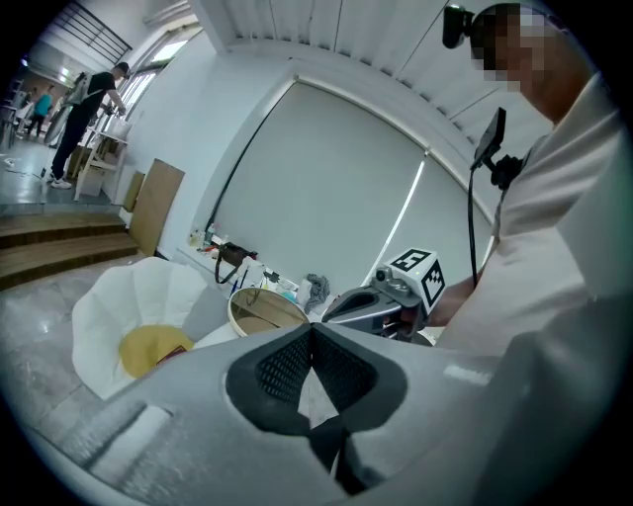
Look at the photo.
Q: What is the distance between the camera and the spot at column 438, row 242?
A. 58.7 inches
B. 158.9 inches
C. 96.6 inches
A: A
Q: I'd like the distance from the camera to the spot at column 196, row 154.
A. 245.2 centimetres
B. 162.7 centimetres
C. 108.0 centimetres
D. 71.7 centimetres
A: C
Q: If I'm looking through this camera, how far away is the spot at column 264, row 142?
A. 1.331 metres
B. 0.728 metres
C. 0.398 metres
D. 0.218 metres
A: A
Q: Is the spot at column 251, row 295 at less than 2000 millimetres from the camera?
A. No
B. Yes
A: B
